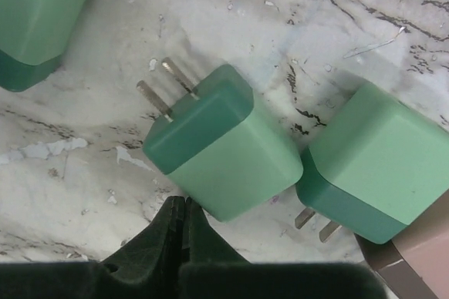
**When the green strip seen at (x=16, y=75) and the green plug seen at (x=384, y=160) are slid together sideways, which edge of the green plug makes contact, right or left?**
left

**If this photo were turned upside down, would the green strip show up to the left or right of the green plug?**
right

**If this image loads line by line from the top down, which of the green plug or the green strip appears on screen first?**
the green strip

**If the picture loses rows of pixels from its bottom, does the green plug outlast the green strip?**
no

